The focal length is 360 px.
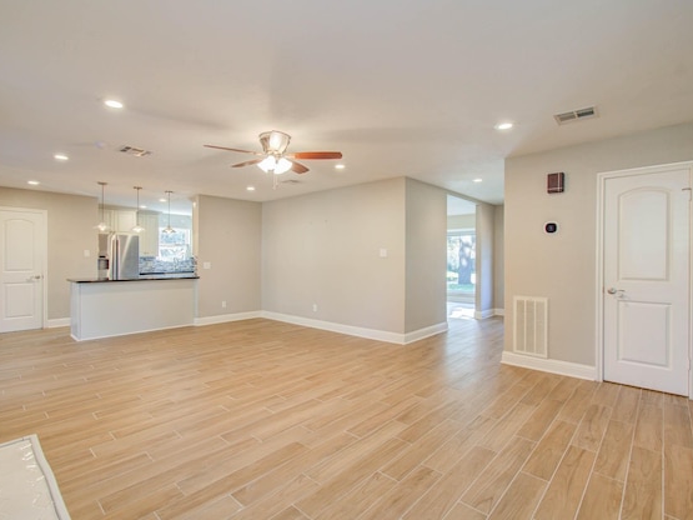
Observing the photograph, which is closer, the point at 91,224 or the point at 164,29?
the point at 164,29

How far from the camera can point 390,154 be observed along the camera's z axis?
4.36m

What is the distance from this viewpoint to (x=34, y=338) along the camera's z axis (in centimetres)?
583

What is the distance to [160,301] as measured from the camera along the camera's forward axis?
21.3 ft

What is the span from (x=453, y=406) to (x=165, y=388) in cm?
283

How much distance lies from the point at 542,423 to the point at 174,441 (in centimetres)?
283

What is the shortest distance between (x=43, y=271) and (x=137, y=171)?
135 inches

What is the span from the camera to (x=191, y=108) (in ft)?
9.88

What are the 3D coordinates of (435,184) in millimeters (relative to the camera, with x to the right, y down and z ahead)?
(1524, -1301, 6144)

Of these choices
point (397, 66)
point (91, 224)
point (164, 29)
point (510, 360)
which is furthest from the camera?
point (91, 224)

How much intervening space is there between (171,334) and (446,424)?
5040 mm

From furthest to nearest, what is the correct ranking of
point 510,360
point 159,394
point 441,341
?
point 441,341, point 510,360, point 159,394

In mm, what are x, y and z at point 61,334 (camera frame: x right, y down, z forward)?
(-4949, 1289, 6126)

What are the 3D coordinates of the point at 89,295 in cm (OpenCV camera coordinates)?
(-411, 57, 564)

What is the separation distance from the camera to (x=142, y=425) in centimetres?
280

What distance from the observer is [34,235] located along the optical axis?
260 inches

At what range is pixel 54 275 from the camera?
22.4ft

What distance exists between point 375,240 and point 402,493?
13.9ft

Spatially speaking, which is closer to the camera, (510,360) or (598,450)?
(598,450)

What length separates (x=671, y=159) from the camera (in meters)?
3.46

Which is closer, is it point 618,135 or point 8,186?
point 618,135

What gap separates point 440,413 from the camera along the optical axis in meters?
3.05

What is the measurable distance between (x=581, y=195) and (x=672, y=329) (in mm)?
1557
